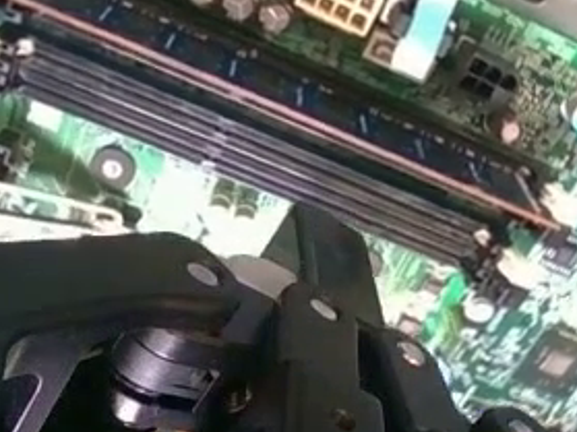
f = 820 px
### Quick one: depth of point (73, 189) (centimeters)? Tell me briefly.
Depth: 22.4cm.

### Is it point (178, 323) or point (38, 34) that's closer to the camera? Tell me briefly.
Point (178, 323) is the nearer one.

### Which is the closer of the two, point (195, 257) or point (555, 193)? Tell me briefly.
Point (195, 257), I think.

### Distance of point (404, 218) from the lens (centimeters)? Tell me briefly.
Roughly 22.1cm.

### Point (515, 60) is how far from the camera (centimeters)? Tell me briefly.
Estimated at 20.7cm.

